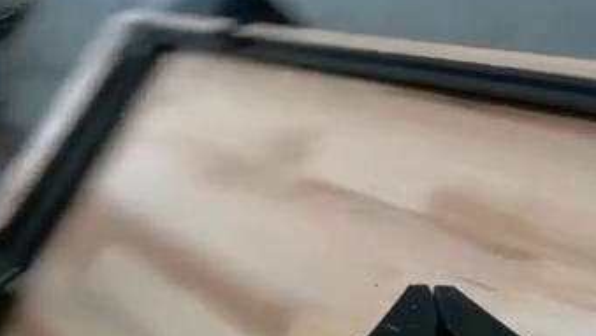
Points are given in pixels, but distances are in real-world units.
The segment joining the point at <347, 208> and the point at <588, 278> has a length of 18.6 centimeters.
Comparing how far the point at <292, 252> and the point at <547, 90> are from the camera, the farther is the point at <292, 252>.
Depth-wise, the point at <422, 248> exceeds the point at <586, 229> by 6.1 centimeters.
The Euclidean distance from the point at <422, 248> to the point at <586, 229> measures 10.7 centimeters.
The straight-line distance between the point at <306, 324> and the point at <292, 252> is 6.3 centimeters.
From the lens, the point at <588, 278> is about 30.3 centimeters away.
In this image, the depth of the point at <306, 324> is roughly 40.6 centimeters.
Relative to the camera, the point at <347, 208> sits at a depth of 43.6 centimeters.
